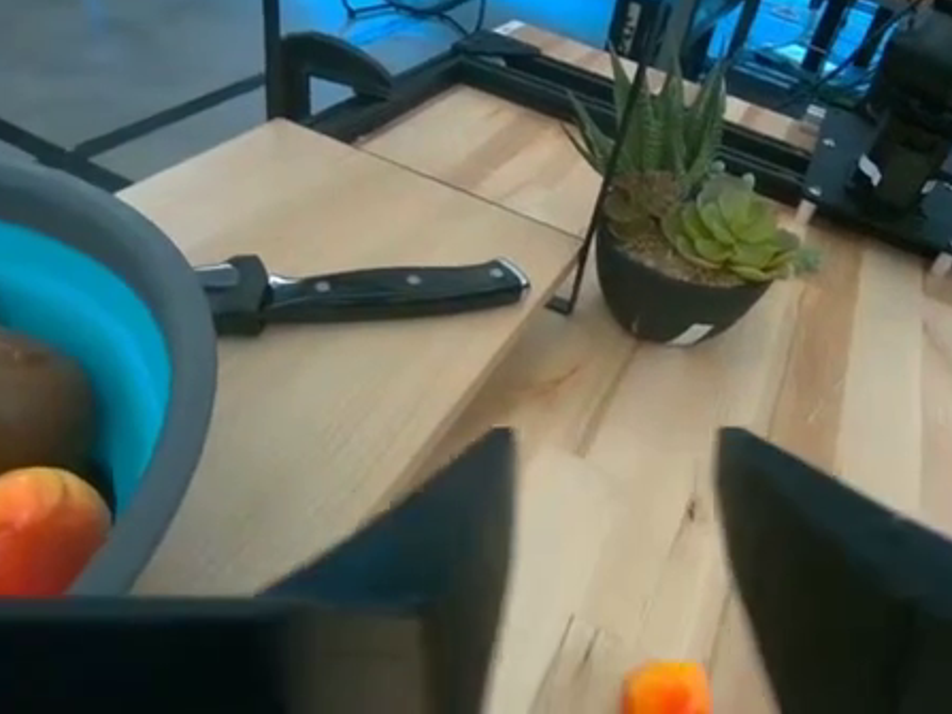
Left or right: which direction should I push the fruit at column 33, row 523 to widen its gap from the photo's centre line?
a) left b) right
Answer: a) left
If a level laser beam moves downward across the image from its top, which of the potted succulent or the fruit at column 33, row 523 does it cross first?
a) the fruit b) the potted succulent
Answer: b) the potted succulent
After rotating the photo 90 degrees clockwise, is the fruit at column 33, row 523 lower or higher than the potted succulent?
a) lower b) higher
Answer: b) higher
